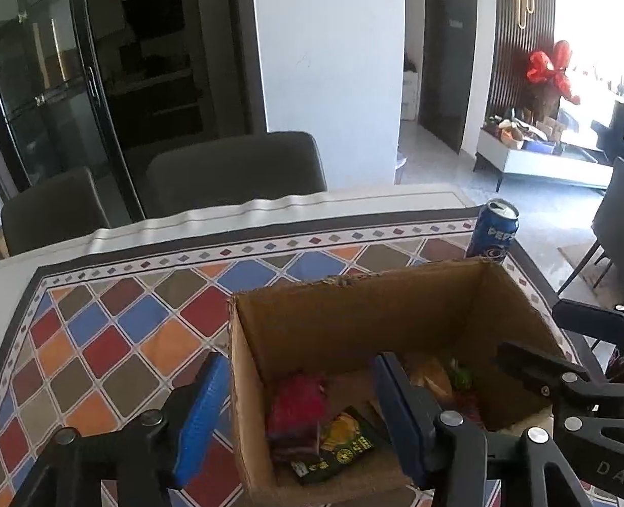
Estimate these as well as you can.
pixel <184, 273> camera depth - 46.1 centimetres
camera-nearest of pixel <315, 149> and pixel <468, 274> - pixel <468, 274>
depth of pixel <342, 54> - 107.2 centimetres
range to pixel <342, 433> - 25.5 centimetres
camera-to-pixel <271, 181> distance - 62.5 centimetres
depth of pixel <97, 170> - 129.0 centimetres
